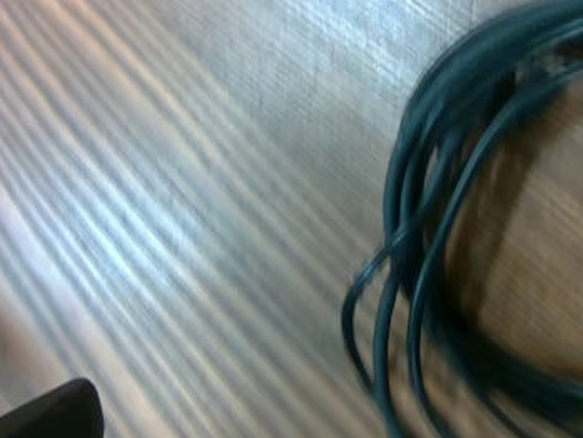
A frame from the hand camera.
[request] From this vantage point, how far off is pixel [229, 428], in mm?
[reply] 180 mm
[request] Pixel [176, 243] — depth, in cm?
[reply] 19 cm
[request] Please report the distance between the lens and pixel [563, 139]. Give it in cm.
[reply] 14 cm
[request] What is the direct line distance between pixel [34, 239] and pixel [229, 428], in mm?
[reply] 107 mm
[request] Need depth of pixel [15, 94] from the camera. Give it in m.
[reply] 0.23 m
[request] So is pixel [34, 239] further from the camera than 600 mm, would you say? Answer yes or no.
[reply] No
